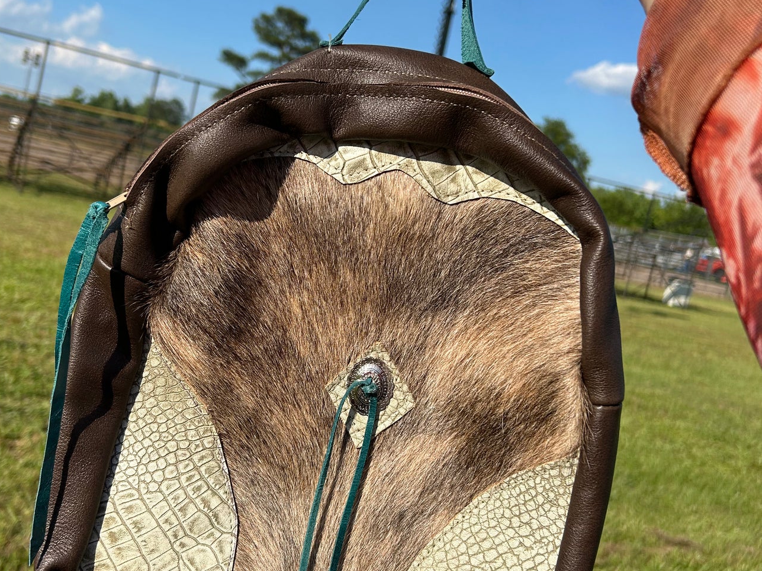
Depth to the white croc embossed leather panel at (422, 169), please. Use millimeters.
441 mm
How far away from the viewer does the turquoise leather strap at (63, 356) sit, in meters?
0.468 m
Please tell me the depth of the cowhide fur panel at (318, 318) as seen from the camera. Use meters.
0.449 m
